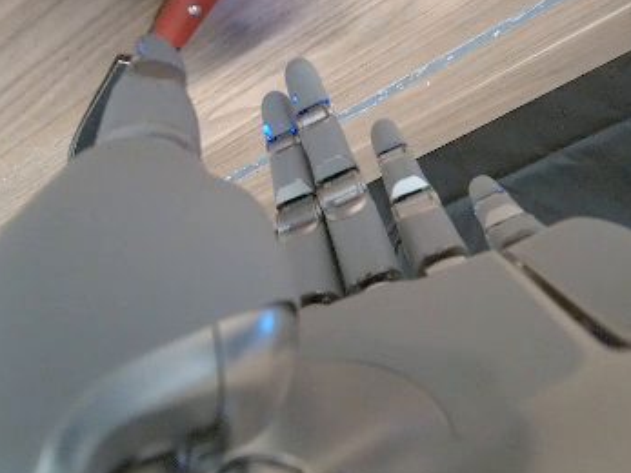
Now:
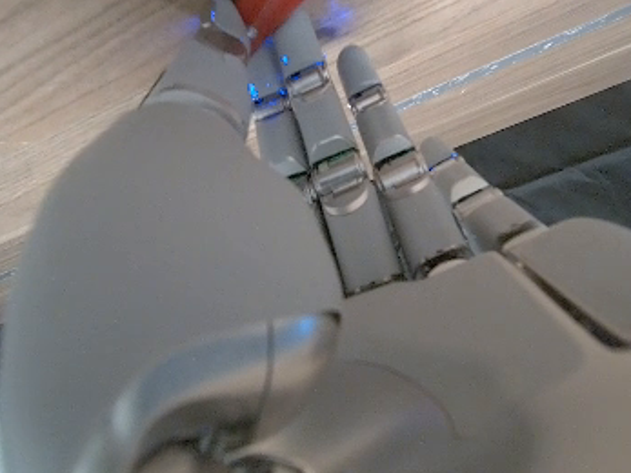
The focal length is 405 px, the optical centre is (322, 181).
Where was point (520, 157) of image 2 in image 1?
[506, 147]
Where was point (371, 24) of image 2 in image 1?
[316, 23]
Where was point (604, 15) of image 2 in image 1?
[542, 0]
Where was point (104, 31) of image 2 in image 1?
[90, 43]
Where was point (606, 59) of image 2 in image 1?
[565, 43]
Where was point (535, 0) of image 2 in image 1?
out of view
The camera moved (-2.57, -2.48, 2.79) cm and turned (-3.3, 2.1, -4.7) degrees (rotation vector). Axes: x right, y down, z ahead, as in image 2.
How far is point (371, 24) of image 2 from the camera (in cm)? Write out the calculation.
Same point in image 1: (316, 23)
Lens distortion: small, but non-square pixels can throw off triangulation
Depth: about 17.8 cm
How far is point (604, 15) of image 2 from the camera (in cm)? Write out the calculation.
Same point in image 1: (542, 0)
Lens distortion: small, but non-square pixels can throw off triangulation
Depth: about 26.3 cm
